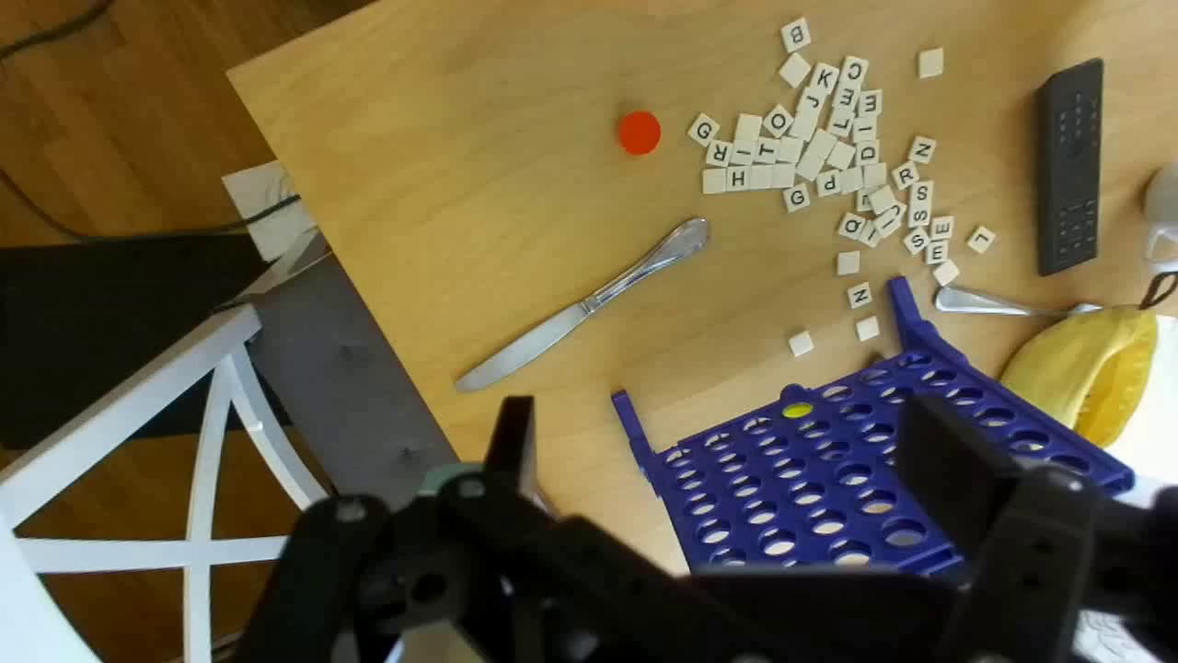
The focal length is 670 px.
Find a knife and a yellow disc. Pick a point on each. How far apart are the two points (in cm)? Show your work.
Knife: at (590, 305), depth ≈ 56.0 cm
Yellow disc: at (797, 411), depth ≈ 55.7 cm
Offset across the image ≈ 19.2 cm
Depth offset = 56.0 - 55.7 = 0.3 cm
Total distance = √(offset across the image² + depth offset²) = √(19.2² + 0.3²) = 19.2 cm
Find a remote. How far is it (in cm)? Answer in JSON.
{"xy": [1070, 166], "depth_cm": 55.7}
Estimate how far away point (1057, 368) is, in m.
0.599
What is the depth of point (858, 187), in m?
0.558
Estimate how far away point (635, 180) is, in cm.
53.3
